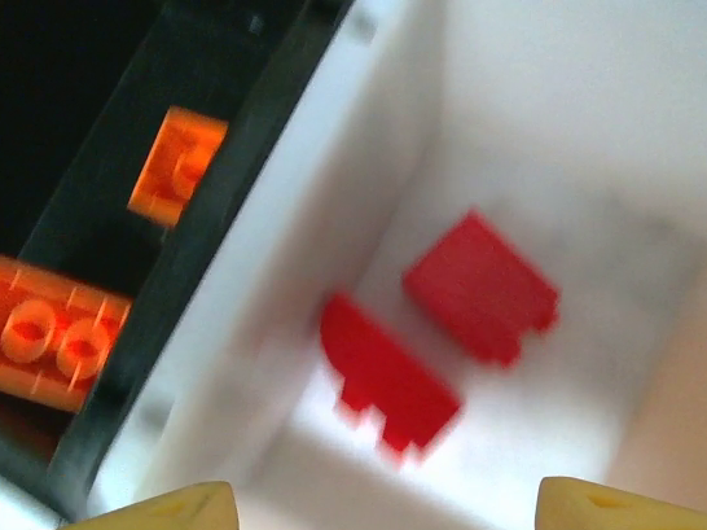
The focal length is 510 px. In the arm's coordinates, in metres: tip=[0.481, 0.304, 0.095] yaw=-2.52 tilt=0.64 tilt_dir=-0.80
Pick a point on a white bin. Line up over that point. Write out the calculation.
White bin: pixel (584, 117)
Where the gripper would land: (409, 462)
Error right in the picture ~ 0.052 m
Error up in the picture ~ 0.093 m
Picture right, in the arm's axes = (cos(yaw), sin(yaw)) = (cos(-2.52), sin(-2.52)) = (-0.813, -0.582)
Picture up, in the arm's axes = (-sin(yaw), cos(yaw)) = (0.582, -0.813)
Move = error right * picture right + error up * picture up = 0.052 * (-0.813, -0.582) + 0.093 * (0.582, -0.813) = (0.012, -0.106) m
New position = tip + move = (0.481, 0.304) + (0.012, -0.106) = (0.493, 0.198) m
Distance to move = sqrt(0.012**2 + (-0.106)**2) = 0.107 m
Lined up before moving (within 0.02 m)? 0.107 >= 0.02, so no
